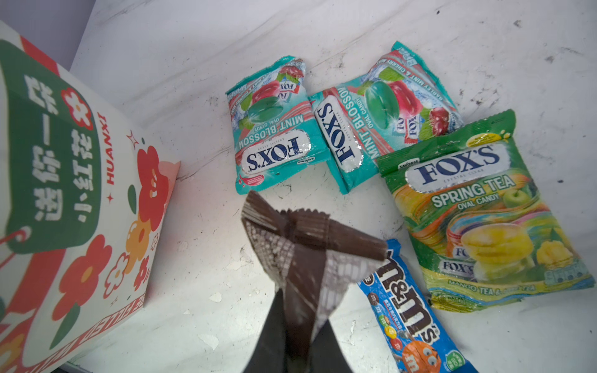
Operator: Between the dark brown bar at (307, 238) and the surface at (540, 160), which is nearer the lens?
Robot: the dark brown bar at (307, 238)
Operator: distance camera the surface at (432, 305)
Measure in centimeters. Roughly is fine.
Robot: 20 cm
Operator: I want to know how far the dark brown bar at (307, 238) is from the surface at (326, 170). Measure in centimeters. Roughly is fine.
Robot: 20 cm
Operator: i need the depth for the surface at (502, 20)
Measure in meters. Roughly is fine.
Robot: 0.26 m
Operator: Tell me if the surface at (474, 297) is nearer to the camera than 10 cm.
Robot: no
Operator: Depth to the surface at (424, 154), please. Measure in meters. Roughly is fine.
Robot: 0.23 m
